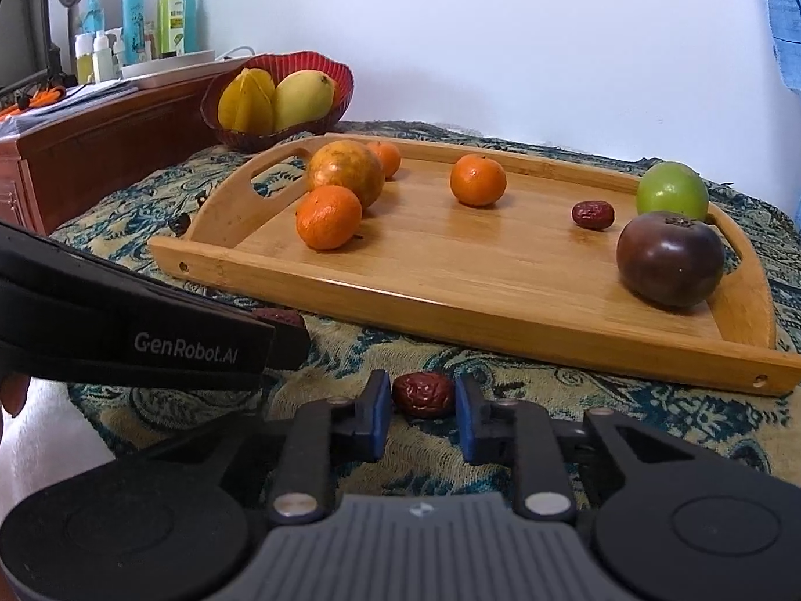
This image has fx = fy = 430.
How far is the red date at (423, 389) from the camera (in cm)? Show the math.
Actual size ≈ 1.7 cm
Edge pixels: (423, 371), (423, 418)
Size in pixels = 418 - 371 = 47 px
Depth = focal length × actual size / size in pixels = 430 × 1.7 / 47 = 15.6 cm
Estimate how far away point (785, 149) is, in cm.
51.8
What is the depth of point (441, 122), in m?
0.70
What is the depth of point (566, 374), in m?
0.19
